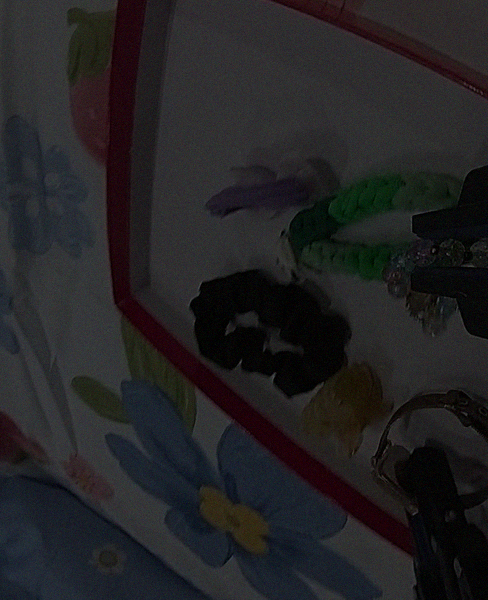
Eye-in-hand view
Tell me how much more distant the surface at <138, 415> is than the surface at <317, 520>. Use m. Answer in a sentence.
The depth of the surface at <138, 415> exceeds that of the surface at <317, 520> by 0.084 m.
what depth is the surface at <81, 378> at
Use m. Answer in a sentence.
The range from the camera to the surface at <81, 378> is 0.401 m.
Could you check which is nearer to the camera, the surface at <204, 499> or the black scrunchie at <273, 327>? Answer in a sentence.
Out of the surface at <204, 499> and the black scrunchie at <273, 327>, closest to the camera is the black scrunchie at <273, 327>.
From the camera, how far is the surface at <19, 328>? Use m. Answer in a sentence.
Along the camera's viewing axis, the surface at <19, 328> is 0.392 m out.
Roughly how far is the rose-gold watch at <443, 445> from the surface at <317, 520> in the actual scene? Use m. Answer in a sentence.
As the crow flies, the rose-gold watch at <443, 445> to the surface at <317, 520> is 0.131 m.
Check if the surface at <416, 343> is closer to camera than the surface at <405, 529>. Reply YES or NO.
YES.
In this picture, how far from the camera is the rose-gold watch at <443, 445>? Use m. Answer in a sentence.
The rose-gold watch at <443, 445> sits 0.191 m from the camera.
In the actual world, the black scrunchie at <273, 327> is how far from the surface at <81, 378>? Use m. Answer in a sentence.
The straight-line distance between the black scrunchie at <273, 327> and the surface at <81, 378> is 0.263 m.
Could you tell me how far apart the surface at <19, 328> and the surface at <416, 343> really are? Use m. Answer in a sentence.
Taking depth into account, the surface at <19, 328> and the surface at <416, 343> are 0.354 m apart.
